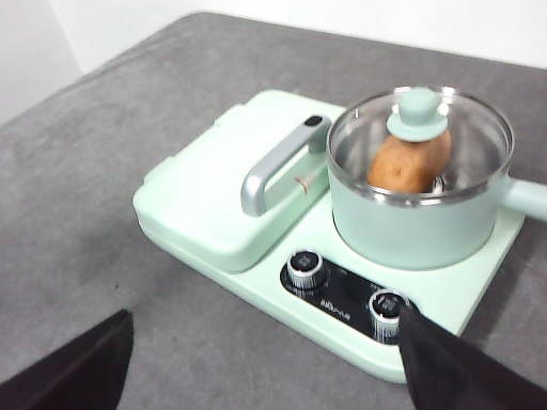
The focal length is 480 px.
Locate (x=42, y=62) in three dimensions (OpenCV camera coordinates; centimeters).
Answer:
(-74.6, -46.1, 155.3)

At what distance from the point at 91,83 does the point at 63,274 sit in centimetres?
48.5

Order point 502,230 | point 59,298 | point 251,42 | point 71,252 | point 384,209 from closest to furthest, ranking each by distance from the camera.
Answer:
1. point 384,209
2. point 502,230
3. point 59,298
4. point 71,252
5. point 251,42

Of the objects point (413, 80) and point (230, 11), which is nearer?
point (413, 80)

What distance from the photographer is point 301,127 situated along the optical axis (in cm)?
49.7

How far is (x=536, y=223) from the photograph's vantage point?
52.0 cm

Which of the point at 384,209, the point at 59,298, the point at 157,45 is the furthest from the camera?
the point at 157,45

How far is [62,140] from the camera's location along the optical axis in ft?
2.606

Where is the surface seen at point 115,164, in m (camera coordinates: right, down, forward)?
(-0.237, -0.060, 0.723)

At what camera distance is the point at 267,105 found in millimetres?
606

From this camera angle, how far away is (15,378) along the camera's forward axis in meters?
0.087

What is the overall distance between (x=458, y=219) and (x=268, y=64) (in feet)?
1.869

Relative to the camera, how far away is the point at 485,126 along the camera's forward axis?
432mm

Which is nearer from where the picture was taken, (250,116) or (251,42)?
(250,116)

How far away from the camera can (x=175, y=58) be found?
94.7 cm

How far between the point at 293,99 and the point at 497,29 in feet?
1.196

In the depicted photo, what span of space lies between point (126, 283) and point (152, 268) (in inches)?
1.29

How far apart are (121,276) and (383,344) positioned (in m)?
0.318

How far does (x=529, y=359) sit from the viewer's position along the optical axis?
417 millimetres

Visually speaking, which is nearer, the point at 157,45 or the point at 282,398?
the point at 282,398

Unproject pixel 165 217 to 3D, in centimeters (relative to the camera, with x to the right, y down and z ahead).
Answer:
(-11.2, 1.3, 49.4)

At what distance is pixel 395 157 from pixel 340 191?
5.7 centimetres

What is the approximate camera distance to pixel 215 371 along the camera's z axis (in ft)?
1.487
